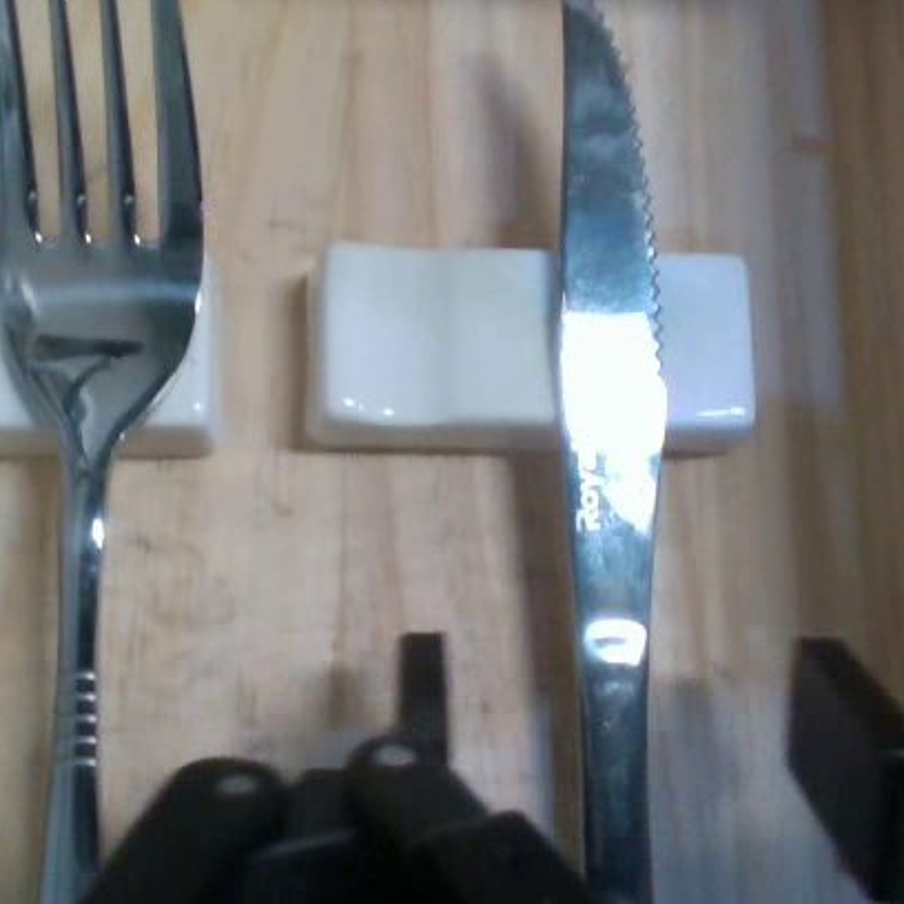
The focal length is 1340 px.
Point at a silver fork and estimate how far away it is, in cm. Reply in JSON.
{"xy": [89, 286], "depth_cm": 21.1}
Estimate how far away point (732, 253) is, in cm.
24.9
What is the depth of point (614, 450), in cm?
22.5
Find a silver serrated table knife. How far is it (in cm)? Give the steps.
Pixel: (608, 351)
Opposite edges: (563, 447), (663, 447)
Span in the image = 663 − 563 = 100 px
True span ≈ 1.7 cm
Distance = focal length × true span / span in the image = 1340 × 1.7 / 100 = 22.8 cm
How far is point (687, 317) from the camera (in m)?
0.23
